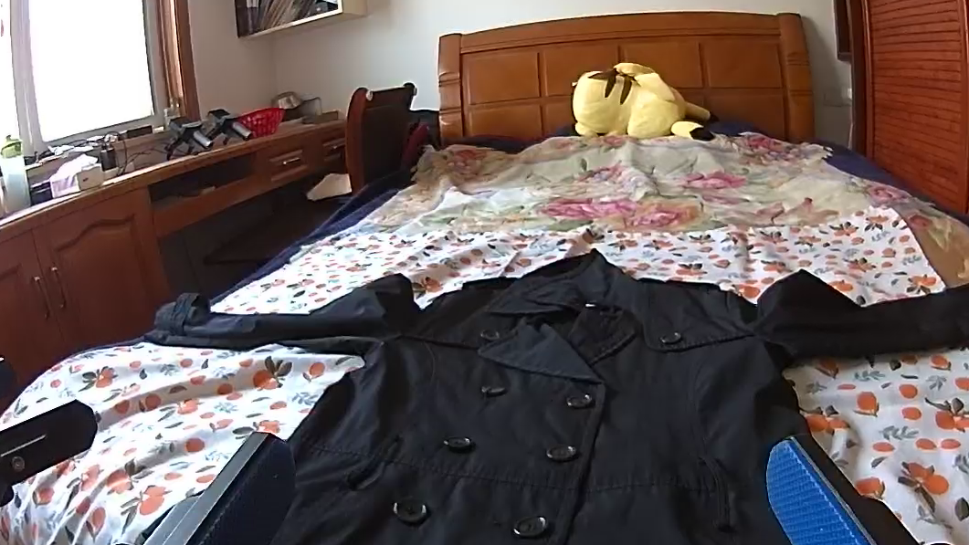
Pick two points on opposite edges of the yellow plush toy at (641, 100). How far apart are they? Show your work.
Physical size ≈ 40.4 cm
Endpoints: (573, 98), (687, 102)
Size in pixels = √((687 − 573)² + (102 − 98)²) = 114 px
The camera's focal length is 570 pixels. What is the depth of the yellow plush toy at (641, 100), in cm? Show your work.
Distance from the camera = focal length × physical size ÷ size in pixels = 570 × 40.4 ÷ 114 = 202.0 cm
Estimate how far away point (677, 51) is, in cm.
198.5
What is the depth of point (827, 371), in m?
0.44
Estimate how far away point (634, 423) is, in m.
0.40
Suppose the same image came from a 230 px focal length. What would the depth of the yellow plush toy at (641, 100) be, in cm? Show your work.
Distance from the camera = focal length × physical size ÷ size in pixels = 230 × 40.4 ÷ 114 = 81.5 cm
